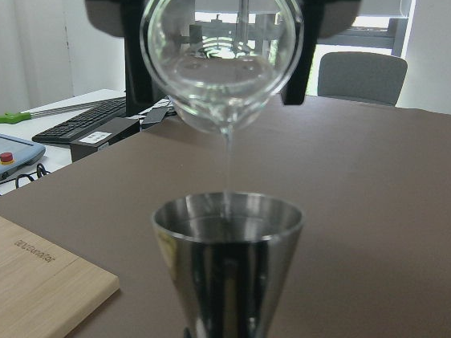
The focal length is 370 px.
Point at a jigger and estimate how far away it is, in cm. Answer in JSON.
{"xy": [227, 243], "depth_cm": 9.8}
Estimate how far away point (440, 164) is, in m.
0.749
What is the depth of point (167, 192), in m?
0.636
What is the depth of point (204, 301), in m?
0.108
